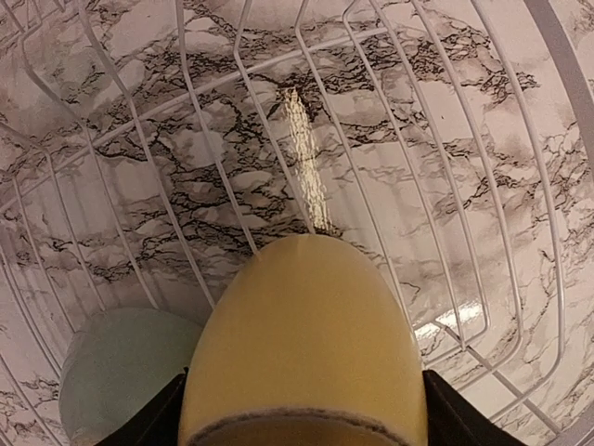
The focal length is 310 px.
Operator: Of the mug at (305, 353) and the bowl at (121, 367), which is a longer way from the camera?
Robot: The bowl.
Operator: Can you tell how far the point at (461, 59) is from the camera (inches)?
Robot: Approx. 6.9 inches.
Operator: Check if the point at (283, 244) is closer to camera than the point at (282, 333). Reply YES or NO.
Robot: NO.
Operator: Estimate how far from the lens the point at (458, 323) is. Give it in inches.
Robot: Approx. 7.6 inches.
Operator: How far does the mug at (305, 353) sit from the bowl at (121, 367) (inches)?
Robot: Approx. 3.8 inches.
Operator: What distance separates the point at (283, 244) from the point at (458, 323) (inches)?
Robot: Approx. 5.4 inches.
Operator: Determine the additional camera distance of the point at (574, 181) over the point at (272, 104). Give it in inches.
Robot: Approx. 1.1 inches.
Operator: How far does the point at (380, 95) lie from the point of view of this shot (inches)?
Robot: Approx. 6.8 inches.
